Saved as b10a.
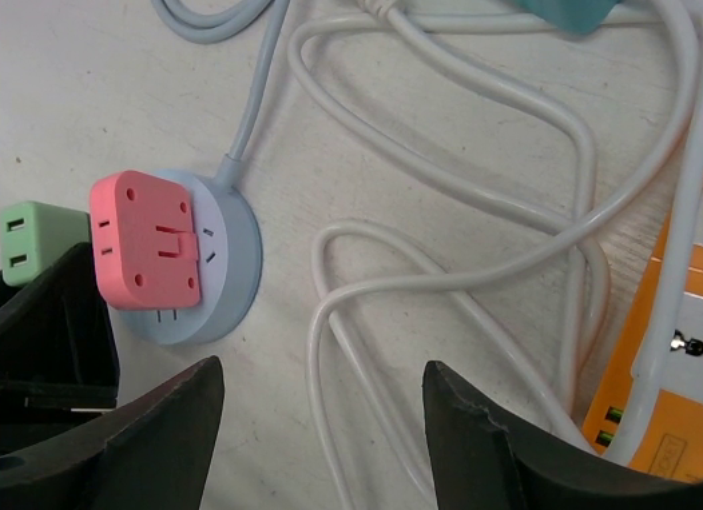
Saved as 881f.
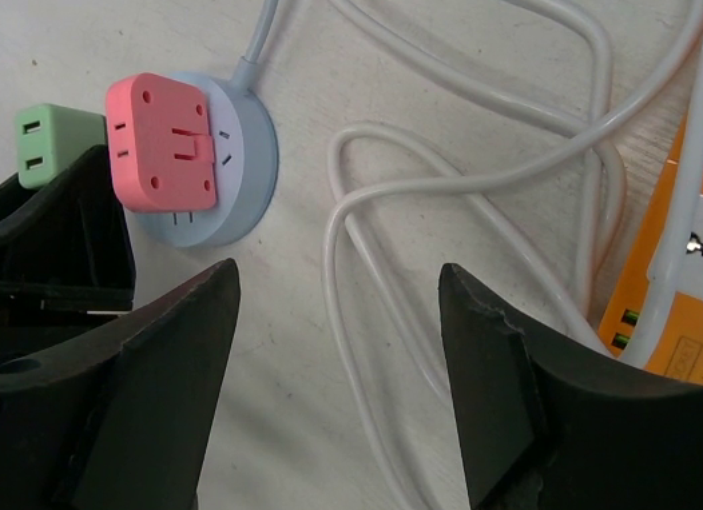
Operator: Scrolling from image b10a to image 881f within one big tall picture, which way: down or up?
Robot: Down
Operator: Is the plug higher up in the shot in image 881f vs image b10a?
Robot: Yes
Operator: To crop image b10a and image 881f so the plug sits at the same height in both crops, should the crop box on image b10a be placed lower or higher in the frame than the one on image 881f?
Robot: Lower
